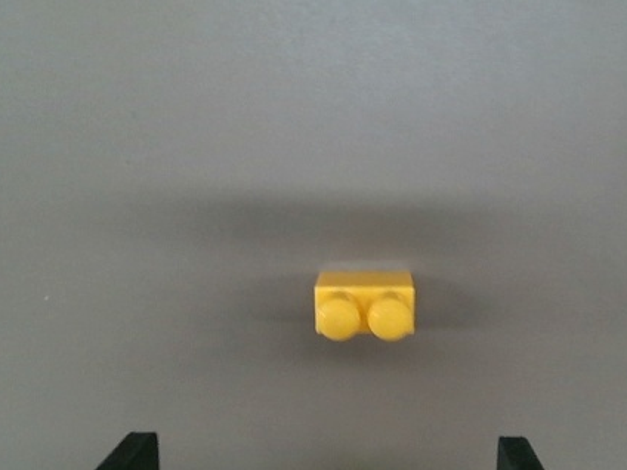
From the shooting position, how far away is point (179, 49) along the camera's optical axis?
14.57 inches

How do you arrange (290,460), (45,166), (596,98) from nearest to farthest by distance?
(596,98)
(45,166)
(290,460)

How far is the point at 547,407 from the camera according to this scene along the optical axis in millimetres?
400

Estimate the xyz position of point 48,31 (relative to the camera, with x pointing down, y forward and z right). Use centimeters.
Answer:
(-12.8, 37.5, -16.6)

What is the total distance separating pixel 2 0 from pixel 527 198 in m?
0.357

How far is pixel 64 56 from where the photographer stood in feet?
1.238

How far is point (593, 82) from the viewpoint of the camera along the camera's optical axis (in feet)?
1.150

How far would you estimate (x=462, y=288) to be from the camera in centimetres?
38.7

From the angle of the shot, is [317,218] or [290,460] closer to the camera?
[317,218]

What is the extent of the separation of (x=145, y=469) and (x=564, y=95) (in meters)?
0.325

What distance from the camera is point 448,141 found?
36.7 centimetres

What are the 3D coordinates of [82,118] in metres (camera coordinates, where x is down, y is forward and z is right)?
(-0.075, 0.385, -0.149)

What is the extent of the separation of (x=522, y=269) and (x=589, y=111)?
113 mm

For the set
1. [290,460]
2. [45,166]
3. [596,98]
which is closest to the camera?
[596,98]

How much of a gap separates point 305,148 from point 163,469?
0.854 ft

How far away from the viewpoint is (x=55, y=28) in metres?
0.374

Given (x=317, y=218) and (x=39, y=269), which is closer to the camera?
(x=317, y=218)

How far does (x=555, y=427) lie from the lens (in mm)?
403

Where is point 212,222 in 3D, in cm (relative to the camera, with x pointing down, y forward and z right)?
(-0.9, 39.2, -6.7)

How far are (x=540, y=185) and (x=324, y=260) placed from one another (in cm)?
15.3

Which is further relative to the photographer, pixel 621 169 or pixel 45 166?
pixel 45 166

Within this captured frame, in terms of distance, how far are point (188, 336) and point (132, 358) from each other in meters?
0.044

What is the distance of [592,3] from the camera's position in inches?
13.42
